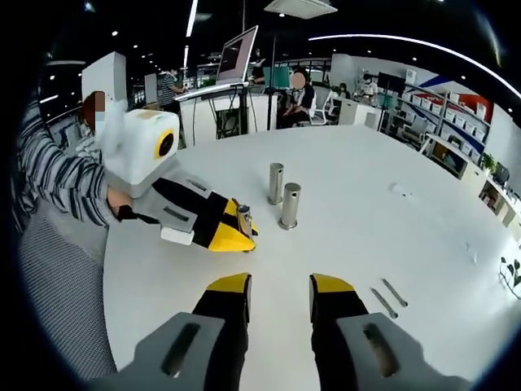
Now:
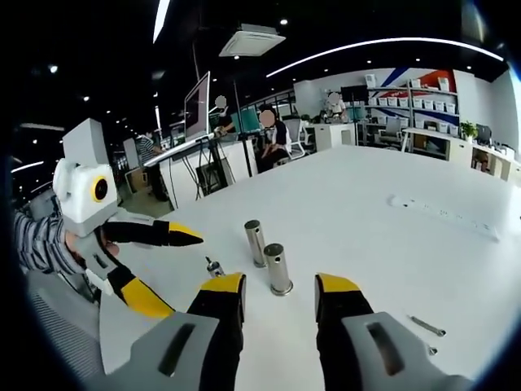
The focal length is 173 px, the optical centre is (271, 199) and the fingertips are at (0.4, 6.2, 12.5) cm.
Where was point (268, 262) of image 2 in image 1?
[286, 196]
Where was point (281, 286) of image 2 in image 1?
[288, 221]
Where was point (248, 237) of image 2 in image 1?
[270, 176]
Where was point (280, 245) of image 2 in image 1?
[298, 185]
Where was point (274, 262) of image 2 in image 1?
[291, 197]
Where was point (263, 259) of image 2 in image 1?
[277, 197]
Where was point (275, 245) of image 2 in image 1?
[294, 184]
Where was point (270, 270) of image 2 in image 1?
[285, 203]
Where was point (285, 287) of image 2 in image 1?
[290, 223]
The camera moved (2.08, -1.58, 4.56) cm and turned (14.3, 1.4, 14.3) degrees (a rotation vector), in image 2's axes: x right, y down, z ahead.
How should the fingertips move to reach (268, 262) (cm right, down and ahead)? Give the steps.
Match in image 1: (286, 196)
Lens distortion: too large to triangulate
Estimated depth ≈ 15.8 cm
Right of the camera ≈ -0.2 cm
Down from the camera ≈ 6.0 cm
From the fingertips = (right, down, depth) − fingertips = (-0.2, 6.0, 15.8) − (0.4, 6.2, 12.5) = (-0.6, -0.2, 3.3) cm
Is that point where the fingertips would close? no
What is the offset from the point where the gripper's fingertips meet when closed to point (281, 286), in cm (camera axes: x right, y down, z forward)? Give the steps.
Match in image 1: (288, 221)
Lens distortion: too large to triangulate
Estimated depth ≈ 17.1 cm
Right of the camera ≈ 1.1 cm
Down from the camera ≈ 9.5 cm
From the fingertips = (right, down, depth) − fingertips = (1.1, 9.5, 17.1) − (0.4, 6.2, 12.5) = (0.7, 3.3, 4.6) cm
Is that point where the fingertips would close? no
